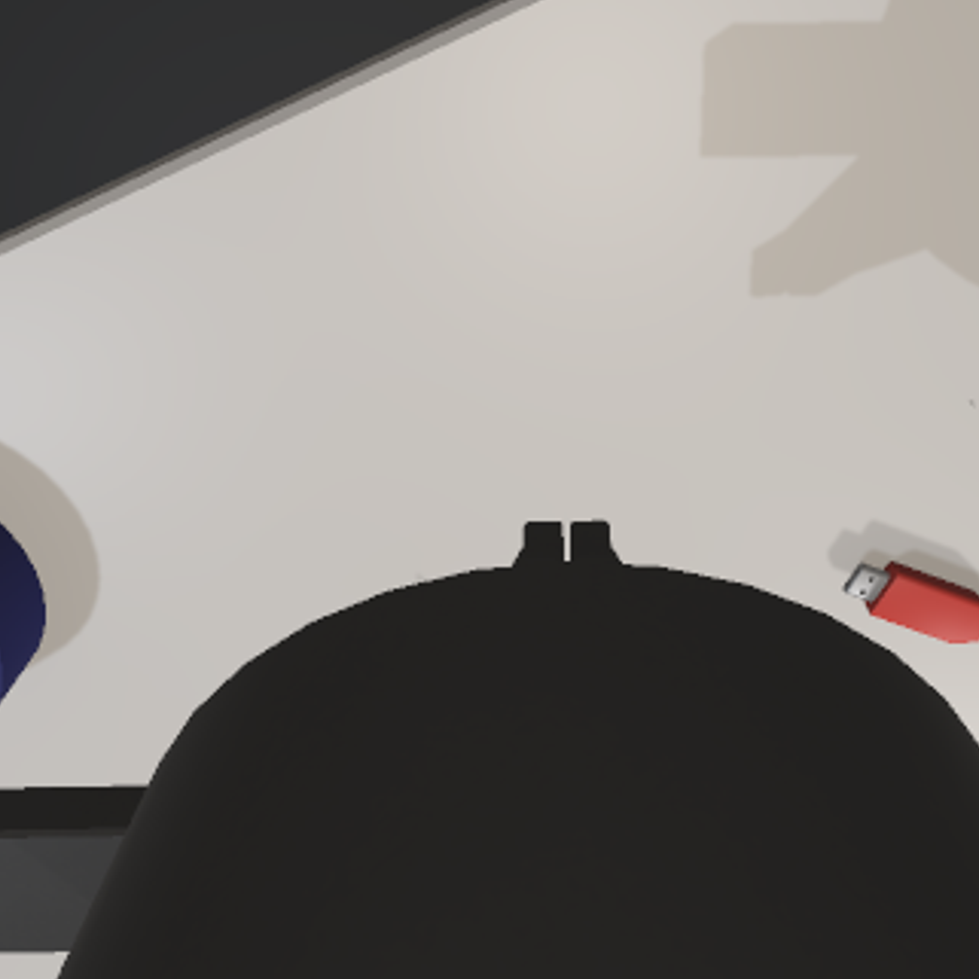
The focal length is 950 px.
EE vertical move in image to aim at the plug:
down
the plug left-right relation to gripper:
right
fingertips to the spot at (x=309, y=471) (mm):
75
the plug z distance from camera (mm):
208
